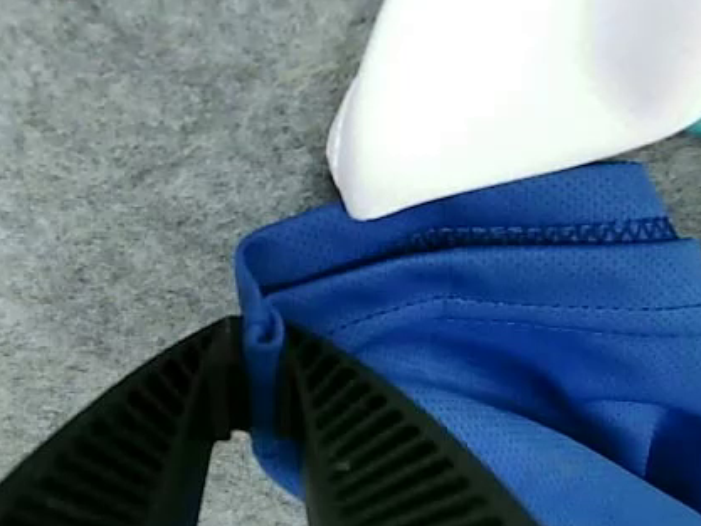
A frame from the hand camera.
The spot at [116, 493] and the spot at [278, 378]: which one is nearer to the camera?
A: the spot at [278, 378]
B: the spot at [116, 493]
B
Please tell me the depth of the spot at [468, 284] as seen from the camera.
A: 0.051 m
B: 0.085 m
C: 0.030 m
D: 0.144 m
D
Where along the depth axis is the spot at [71, 110], counting from the camera?
A: 0.238 m
B: 0.132 m
B
How much distance separates the camera from the spot at [648, 283]?
A: 0.142 m
B: 0.065 m
A
Could you estimate how far the spot at [2, 178] is from the camera?
A: 0.216 m
B: 0.091 m
C: 0.140 m
C
How far would I have to move to get from the spot at [648, 283] to the spot at [71, 110] in a straight line?
A: 0.205 m
B: 0.107 m
B
Is the spot at [298, 190] more distant from the camera than 0.1 m?
A: No
B: Yes
B
